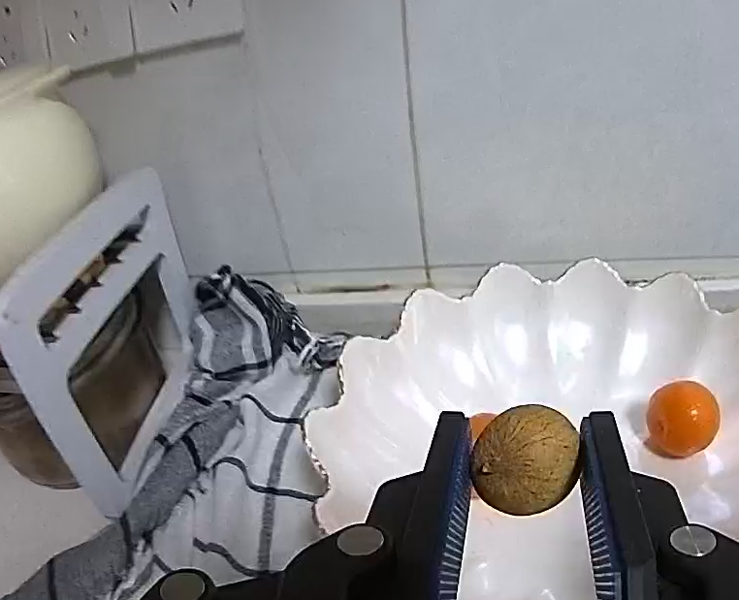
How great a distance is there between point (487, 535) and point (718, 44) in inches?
12.87

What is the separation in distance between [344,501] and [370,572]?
0.688 ft

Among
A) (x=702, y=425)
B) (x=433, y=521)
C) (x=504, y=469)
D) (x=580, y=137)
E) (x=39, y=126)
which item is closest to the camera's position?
(x=433, y=521)

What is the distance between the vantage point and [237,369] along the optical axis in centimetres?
41.3

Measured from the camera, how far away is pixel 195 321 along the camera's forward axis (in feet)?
1.430

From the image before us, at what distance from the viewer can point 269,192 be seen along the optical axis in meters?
0.425

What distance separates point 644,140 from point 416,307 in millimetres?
185

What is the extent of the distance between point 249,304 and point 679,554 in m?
0.378

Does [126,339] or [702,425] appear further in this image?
[126,339]

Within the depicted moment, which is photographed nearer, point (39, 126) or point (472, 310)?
point (39, 126)

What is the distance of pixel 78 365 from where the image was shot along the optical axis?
0.338 metres

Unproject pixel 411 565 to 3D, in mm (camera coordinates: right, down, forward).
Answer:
(4, 36, 76)

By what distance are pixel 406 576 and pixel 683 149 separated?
1.196ft

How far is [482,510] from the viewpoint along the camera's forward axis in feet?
1.008

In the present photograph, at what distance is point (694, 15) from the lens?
29.7 centimetres

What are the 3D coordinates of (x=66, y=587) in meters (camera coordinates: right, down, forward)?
(-0.189, 0.164, 0.290)

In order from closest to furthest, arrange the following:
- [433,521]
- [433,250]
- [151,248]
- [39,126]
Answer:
[433,521] < [39,126] < [151,248] < [433,250]

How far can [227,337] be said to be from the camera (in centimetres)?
42.2

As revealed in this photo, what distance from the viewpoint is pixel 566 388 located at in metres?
0.370

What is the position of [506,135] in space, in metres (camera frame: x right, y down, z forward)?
(0.086, -0.107, 0.369)

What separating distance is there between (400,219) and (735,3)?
27.0 centimetres

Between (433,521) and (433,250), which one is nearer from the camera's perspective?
(433,521)

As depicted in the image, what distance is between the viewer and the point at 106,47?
379 mm
